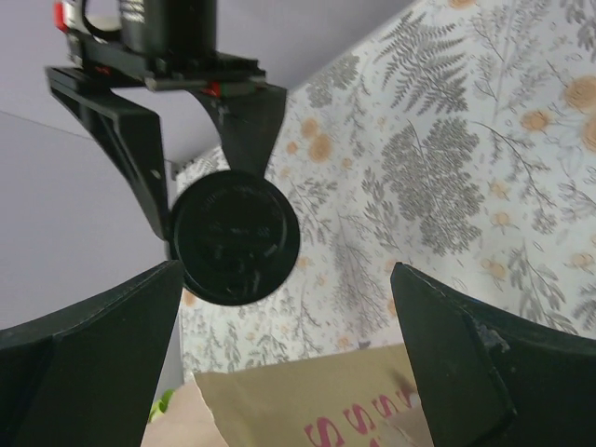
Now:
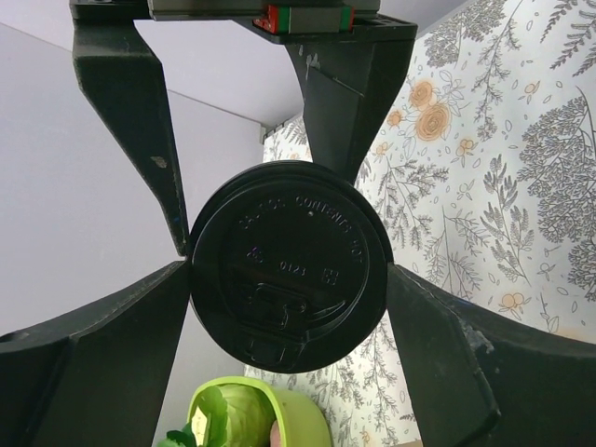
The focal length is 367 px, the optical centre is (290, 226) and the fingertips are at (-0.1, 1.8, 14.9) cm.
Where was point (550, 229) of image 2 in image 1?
[407, 212]
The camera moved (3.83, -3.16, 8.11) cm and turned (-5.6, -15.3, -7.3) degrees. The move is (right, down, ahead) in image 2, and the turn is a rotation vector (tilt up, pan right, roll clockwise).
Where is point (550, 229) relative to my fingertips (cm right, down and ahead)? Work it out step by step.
Same point in image 1: (407, 212)
Lens distortion: small
Corrected for the turn = (407, 212) rotated by (5.6, 15.3, 7.3) degrees = (533, 195)
Parallax in y = 195 - 229 = -34 px
Pixels from centre = 195 - 226 = -31 px
Depth = (focal length * move down - pixels from centre * move ahead) / parallax = (367 * (-3.16) - (-31) * 8.11) / (-34) = (-1159.72 - (-251.41)) / (-34) = -908.31 / (-34) = 26.7 cm
Right of the camera ~ 19.2 cm
Down from the camera ~ 0.2 cm
From the fingertips = (right, down, depth) - fingertips = (19.2, 0.2, 26.7) - (-0.1, 1.8, 14.9) = (19.3, -1.6, 11.8) cm
Would closing now pinch that exact spot? no
